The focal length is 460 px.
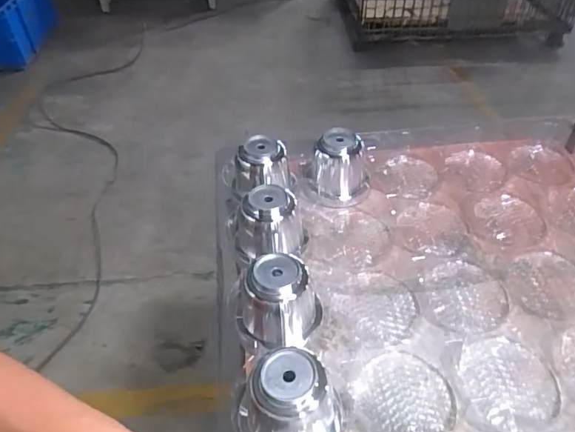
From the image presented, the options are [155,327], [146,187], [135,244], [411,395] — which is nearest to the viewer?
[411,395]

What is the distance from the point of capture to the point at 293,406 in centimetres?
35.6

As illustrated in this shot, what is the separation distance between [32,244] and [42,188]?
297 millimetres

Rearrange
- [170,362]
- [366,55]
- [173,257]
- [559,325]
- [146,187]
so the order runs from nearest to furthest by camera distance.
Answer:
[559,325] → [170,362] → [173,257] → [146,187] → [366,55]

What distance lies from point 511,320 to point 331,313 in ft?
0.65

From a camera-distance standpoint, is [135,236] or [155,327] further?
[135,236]

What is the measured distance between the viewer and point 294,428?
0.36 metres

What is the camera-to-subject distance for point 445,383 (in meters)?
0.44

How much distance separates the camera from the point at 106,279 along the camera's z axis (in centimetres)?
151.5

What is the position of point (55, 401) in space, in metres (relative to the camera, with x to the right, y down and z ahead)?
(-0.151, 0.121, 0.315)

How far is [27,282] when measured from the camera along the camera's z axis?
1591 mm

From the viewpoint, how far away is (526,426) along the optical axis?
0.41 meters

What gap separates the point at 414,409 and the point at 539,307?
0.20m

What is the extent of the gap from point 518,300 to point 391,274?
14.4 cm

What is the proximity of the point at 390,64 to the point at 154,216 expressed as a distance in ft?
5.27

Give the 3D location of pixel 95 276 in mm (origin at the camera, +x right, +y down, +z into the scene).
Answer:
(-627, 196, 1563)

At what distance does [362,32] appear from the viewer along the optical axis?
2.69 m

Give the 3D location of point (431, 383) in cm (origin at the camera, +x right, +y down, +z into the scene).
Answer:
(14.0, 16.3, 44.3)

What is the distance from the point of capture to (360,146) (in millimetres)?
616

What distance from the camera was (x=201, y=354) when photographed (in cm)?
128.0

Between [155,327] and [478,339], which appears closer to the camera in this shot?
[478,339]

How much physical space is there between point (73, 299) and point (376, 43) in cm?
205.1
